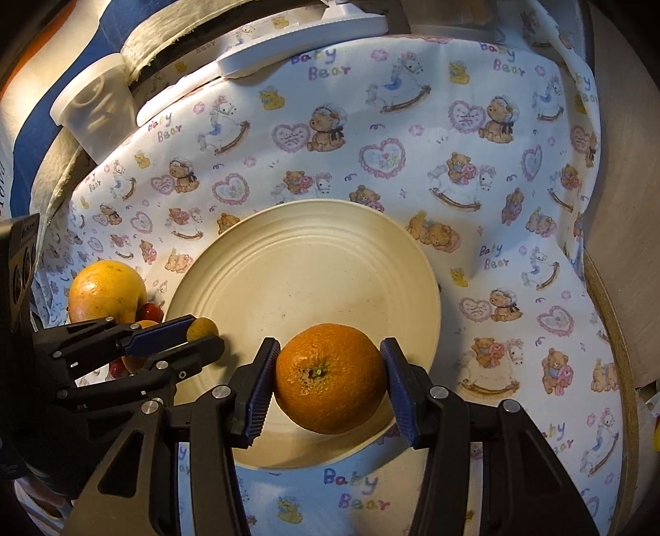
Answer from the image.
Q: From pixel column 182, row 468, how far is pixel column 430, row 387, in millimeters? No need to be exact.
A: Around 176 mm.
Q: Pixel column 182, row 468 or pixel column 200, row 177: which one is nearer the camera?
A: Pixel column 182, row 468.
Q: I'm wondering how far pixel column 200, row 177 is from pixel column 467, row 250. Use millimeters. No need to be exact.
A: Around 237 mm.
Q: Which of pixel column 430, row 387 or pixel column 507, row 193 is the shorter distance from the camera?
A: Pixel column 430, row 387.
Q: Along the viewing direction, how far away is pixel column 467, row 250, in millimeters? No need to be exact.
A: Around 187 mm.
Q: At what distance from the camera does pixel column 484, row 314 appear, in millimeters? No need to be exact.
A: Around 164 mm.
